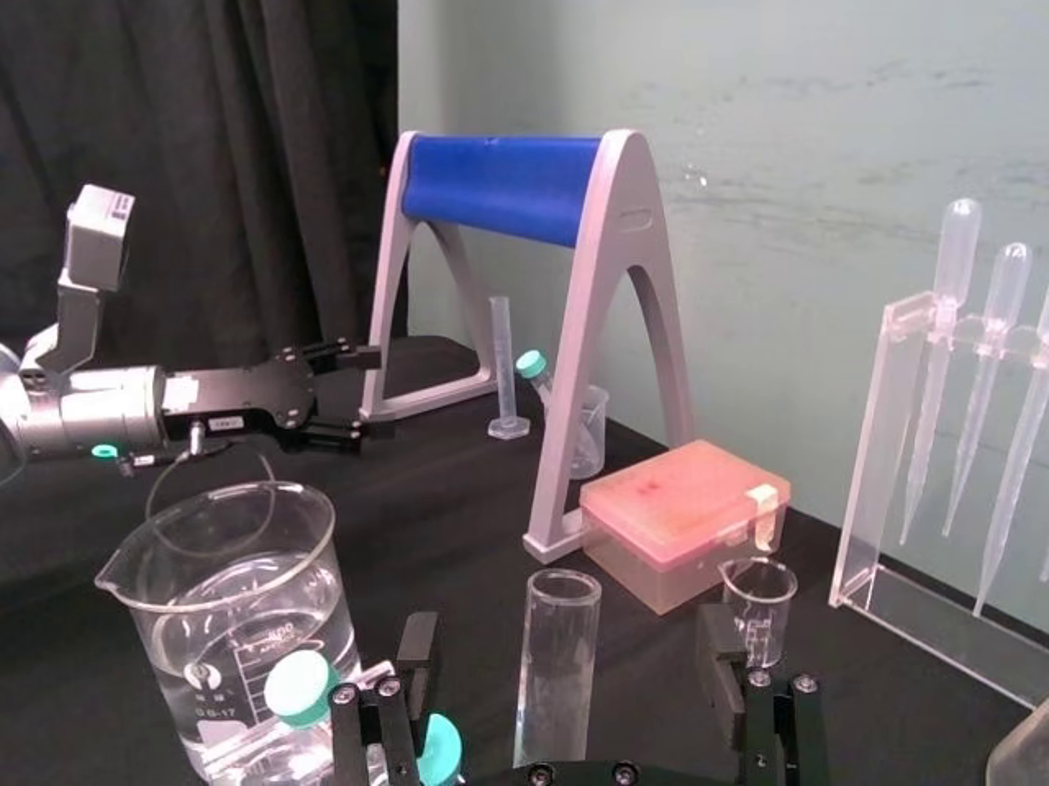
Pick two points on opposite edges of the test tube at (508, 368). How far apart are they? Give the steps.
Physical size ≈ 12.8 cm
Opposite edges: (508, 305), (508, 439)
Size in pixels = 439 − 305 = 134 px
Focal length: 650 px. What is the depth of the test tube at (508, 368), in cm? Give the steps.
Depth = focal length × physical size / size in pixels = 650 × 12.8 / 134 = 62.1 cm
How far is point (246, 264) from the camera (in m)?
1.13
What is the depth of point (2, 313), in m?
1.07
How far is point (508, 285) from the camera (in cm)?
121.2
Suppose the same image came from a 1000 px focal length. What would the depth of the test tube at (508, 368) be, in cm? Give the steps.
Depth = focal length × physical size / size in pixels = 1000 × 12.8 / 134 = 95.5 cm
